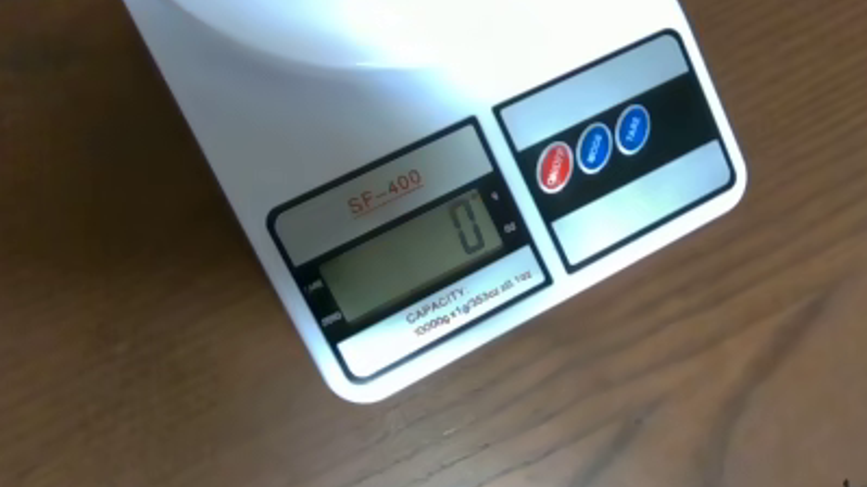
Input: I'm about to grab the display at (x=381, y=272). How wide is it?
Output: 2.0 cm
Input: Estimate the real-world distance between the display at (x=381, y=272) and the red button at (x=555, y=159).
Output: 6.3 cm
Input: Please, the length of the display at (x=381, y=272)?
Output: 5.1 cm
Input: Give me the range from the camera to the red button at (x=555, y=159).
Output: 21.6 cm
